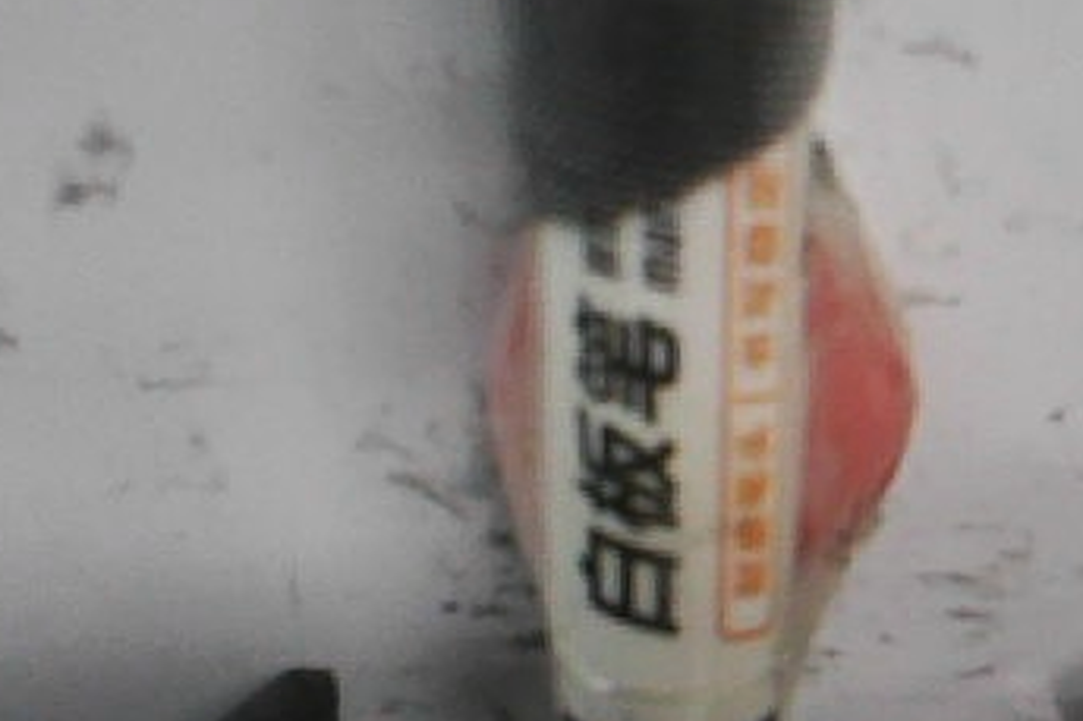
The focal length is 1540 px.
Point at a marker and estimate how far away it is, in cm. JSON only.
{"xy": [672, 300], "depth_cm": 7.9}
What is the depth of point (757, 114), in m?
0.076
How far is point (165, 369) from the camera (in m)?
0.106
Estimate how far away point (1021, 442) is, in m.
0.110
